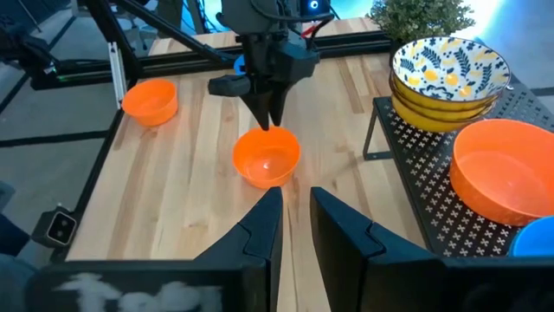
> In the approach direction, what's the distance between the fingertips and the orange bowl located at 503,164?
roughly 7.9 in
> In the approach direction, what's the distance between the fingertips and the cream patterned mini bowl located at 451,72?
roughly 10.9 in
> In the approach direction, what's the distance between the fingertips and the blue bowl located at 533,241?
roughly 3.8 in
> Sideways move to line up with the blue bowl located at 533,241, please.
right 8.0 in
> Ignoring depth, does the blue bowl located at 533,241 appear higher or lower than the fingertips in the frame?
lower
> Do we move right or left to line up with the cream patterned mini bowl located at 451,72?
right
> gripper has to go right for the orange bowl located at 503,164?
yes
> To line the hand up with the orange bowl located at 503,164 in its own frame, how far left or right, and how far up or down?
right 9.9 in, down 2.6 in
